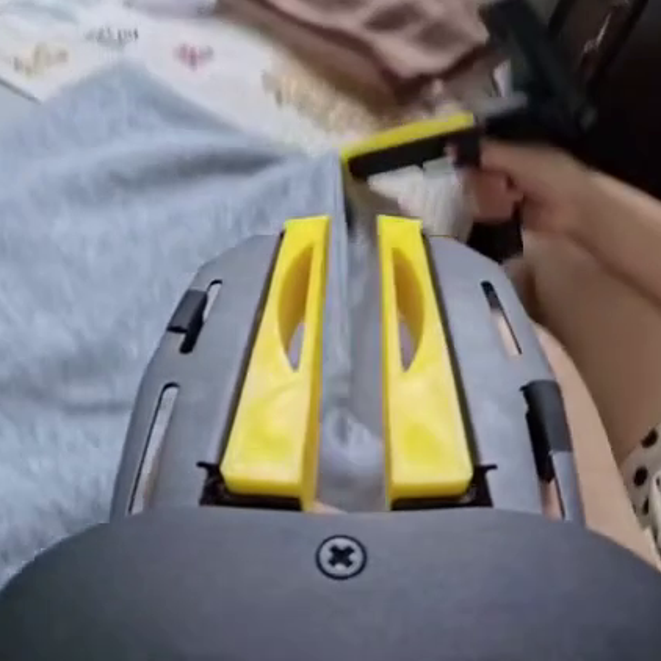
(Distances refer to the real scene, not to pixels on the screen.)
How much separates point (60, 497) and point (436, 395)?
240 mm

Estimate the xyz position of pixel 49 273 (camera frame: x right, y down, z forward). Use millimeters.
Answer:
(-203, -30, 282)

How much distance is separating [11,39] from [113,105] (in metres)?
0.319

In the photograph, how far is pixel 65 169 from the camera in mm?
330

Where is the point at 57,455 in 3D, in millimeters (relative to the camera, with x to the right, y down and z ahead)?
(-157, 81, 232)

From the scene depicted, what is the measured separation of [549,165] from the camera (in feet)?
0.986

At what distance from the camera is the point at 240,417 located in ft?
0.255

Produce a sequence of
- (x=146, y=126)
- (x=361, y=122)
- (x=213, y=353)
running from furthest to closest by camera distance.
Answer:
1. (x=361, y=122)
2. (x=146, y=126)
3. (x=213, y=353)

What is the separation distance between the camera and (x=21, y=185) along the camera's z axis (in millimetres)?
310

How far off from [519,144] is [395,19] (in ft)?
1.395

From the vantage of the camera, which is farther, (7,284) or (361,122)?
(361,122)

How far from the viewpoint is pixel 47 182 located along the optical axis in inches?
12.55

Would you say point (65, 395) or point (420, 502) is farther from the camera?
point (65, 395)

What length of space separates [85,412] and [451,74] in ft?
2.160

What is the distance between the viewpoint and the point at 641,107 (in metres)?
0.547

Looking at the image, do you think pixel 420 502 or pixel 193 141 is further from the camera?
pixel 193 141

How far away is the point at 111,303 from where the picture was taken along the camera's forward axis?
0.289 meters

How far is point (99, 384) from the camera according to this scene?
26.2 cm

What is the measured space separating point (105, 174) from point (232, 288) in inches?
12.75

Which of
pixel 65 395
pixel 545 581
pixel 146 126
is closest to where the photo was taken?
pixel 545 581

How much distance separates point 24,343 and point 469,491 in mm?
285

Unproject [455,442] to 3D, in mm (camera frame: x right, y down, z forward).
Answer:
(20, 19, 73)

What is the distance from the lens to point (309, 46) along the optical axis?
576 mm
